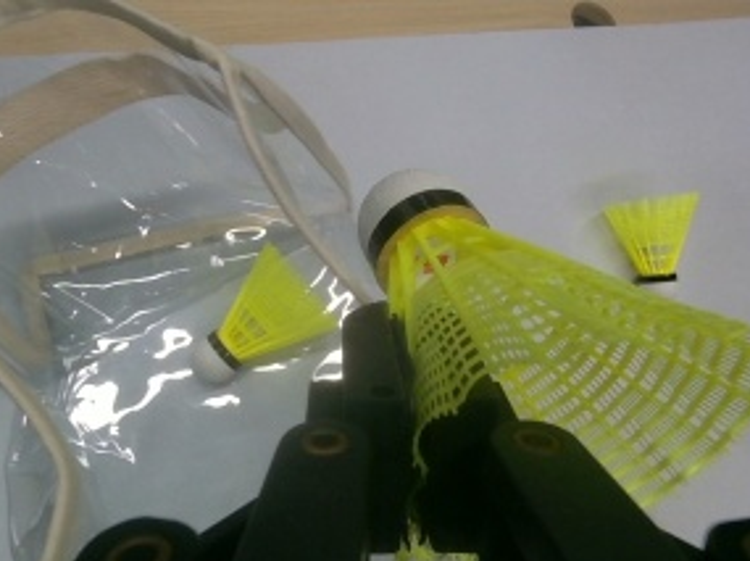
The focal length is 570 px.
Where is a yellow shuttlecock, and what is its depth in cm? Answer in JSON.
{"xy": [277, 317], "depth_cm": 31.9}
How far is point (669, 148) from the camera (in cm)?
48.5
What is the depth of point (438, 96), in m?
0.433
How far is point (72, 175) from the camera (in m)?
0.342
